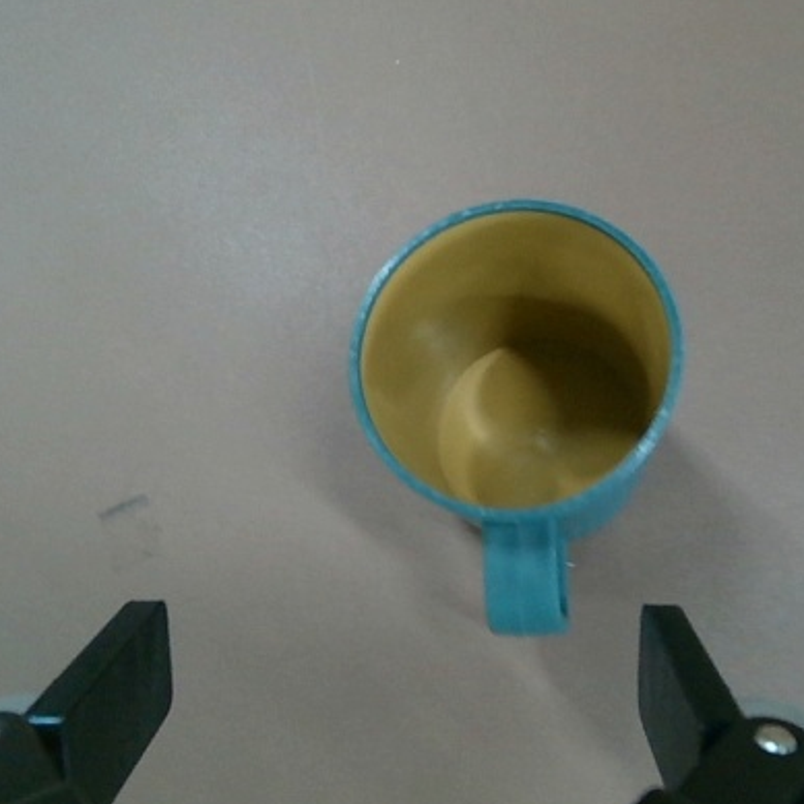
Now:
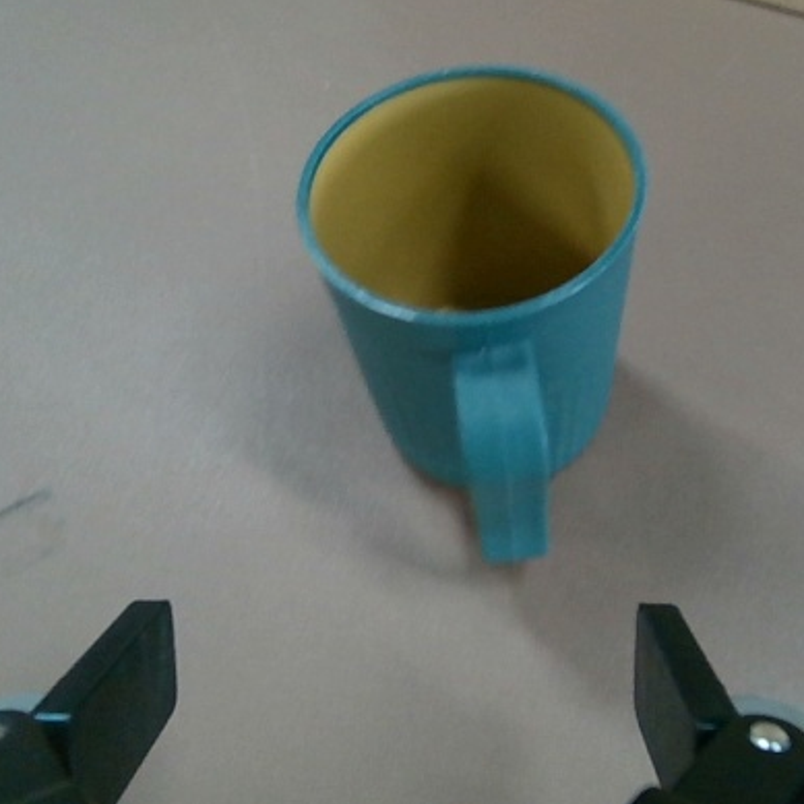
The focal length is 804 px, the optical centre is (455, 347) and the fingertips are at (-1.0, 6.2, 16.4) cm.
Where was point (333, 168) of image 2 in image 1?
[386, 301]
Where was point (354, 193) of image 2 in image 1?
[405, 310]
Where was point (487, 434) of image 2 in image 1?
[506, 588]
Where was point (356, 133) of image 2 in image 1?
[410, 265]
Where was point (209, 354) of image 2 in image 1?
[282, 372]
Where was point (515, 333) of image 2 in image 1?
[540, 520]
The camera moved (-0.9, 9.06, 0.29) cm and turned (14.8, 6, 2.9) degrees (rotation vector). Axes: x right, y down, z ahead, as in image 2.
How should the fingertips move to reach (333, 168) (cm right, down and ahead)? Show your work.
In image 1: (386, 301)
Lens distortion: small
Without the rotation = (386, 301) rotated by (-14.8, -6, -2.9) degrees = (301, 518)
Disparity in y = 518 - 168 = 350 px
Pixels from centre = 518 - 347 = 171 px
Depth = (focal length * move down - pixels from centre * move ahead) / disparity = (804 * 9.06 - 171 * 0.29) / 350 = (7284.24 - 49.59) / 350 = 7234.65 / 350 = 20.7 cm
Right of the camera = (x - centre x) * depth / focal length = (333 - 455) * 20.7 / 804 = -3.1 cm
Down from the camera = (y - centre y) * depth / focal length = (168 - 347) * 20.7 / 804 = -4.6 cm
From the fingertips = (right, down, depth) - fingertips = (-3.1, -4.6, 20.7) - (-1.0, 6.2, 16.4) = (-2.1, -10.8, 4.3) cm
Between the fingers? no
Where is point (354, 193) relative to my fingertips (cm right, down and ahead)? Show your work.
In image 1: (405, 310)
Lens distortion: small
Without the rotation = (405, 310) rotated by (-14.8, -6, -2.9) degrees = (321, 526)
Disparity in y = 526 - 193 = 333 px
Pixels from centre = 526 - 347 = 179 px
Depth = (focal length * move down - pixels from centre * move ahead) / disparity = (804 * 9.06 - 179 * 0.29) / 333 = (7284.24 - 51.91) / 333 = 7232.33 / 333 = 21.7 cm
Right of the camera = (x - centre x) * depth / focal length = (354 - 455) * 21.7 / 804 = -2.7 cm
Down from the camera = (y - centre y) * depth / focal length = (193 - 347) * 21.7 / 804 = -4.2 cm
From the fingertips = (right, down, depth) - fingertips = (-2.7, -4.2, 21.7) - (-1.0, 6.2, 16.4) = (-1.7, -10.4, 5.3) cm
Between the fingers? no
